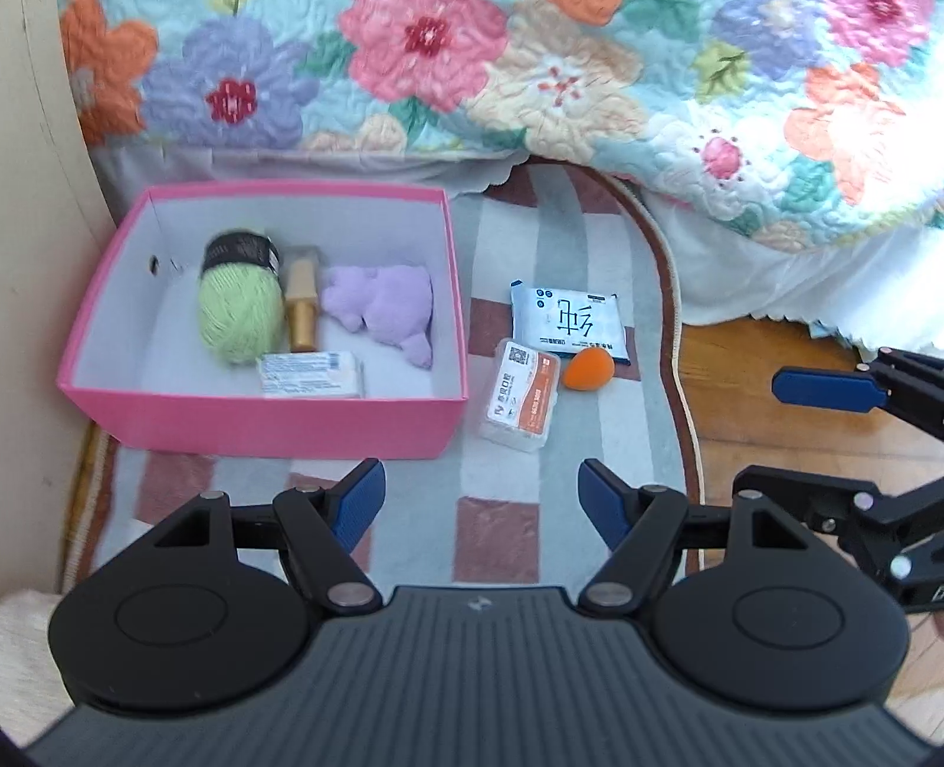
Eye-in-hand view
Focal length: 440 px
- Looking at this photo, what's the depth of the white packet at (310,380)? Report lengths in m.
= 0.336
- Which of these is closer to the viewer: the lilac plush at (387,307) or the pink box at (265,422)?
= pink box
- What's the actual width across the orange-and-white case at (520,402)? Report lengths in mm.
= 56
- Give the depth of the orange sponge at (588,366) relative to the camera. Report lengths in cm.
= 40.3
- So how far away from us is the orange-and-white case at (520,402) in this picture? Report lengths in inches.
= 14.3
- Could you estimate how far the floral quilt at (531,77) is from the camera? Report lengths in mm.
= 335
